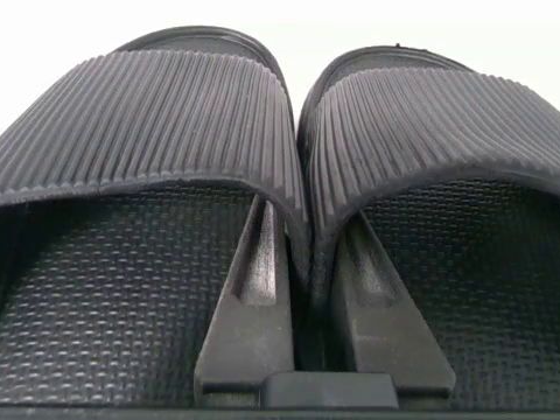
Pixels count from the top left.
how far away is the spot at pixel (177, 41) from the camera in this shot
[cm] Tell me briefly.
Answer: 15 centimeters or so.
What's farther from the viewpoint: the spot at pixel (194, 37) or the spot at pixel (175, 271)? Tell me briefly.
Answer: Probably the spot at pixel (194, 37).
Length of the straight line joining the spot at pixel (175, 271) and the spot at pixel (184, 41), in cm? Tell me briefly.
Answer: approx 10 centimeters
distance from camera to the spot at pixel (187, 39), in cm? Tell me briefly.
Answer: Close to 15 centimeters.
